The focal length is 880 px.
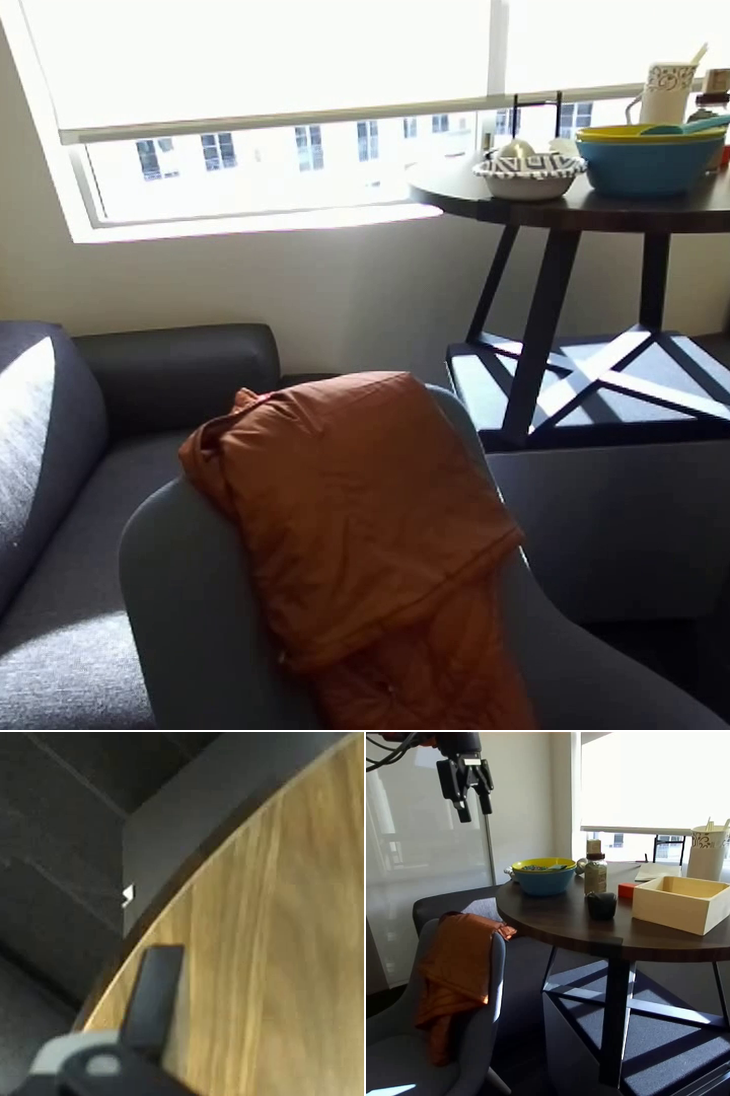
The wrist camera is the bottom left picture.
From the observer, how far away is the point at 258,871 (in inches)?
14.24

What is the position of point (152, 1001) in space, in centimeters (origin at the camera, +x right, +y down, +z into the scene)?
(-0.4, 1.3, 13.6)

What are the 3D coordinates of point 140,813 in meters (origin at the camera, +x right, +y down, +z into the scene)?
(-0.062, -0.158, 1.377)

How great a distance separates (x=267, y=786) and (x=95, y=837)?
1094 mm

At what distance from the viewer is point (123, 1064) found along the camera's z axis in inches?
4.63

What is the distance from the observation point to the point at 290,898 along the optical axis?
0.368m

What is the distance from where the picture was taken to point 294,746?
1.013 metres

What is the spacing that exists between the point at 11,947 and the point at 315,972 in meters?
1.172

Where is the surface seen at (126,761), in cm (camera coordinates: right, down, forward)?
(-8.5, -24.0, 138.4)

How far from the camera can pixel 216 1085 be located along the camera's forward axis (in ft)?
1.334

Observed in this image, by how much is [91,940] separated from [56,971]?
0.082 metres

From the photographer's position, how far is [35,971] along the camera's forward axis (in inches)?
60.08

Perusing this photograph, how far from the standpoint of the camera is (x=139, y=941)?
37.2 centimetres

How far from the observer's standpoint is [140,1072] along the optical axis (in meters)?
0.116

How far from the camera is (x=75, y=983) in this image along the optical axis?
5.061 feet
